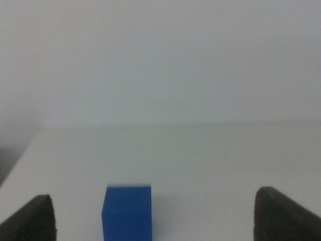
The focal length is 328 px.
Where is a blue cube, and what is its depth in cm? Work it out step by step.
Location: (127, 217)
Endpoints: (101, 218), (151, 217)
Size in pixels = √((151 - 101)² + (218 - 217)²) = 50 px
Physical size ≈ 4.9 cm
Distance from the camera = focal length · physical size / size in pixels = 328 · 4.9 / 50 = 32.1 cm
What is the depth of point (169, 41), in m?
0.581
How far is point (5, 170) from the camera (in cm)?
67.8
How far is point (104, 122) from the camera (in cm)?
64.2
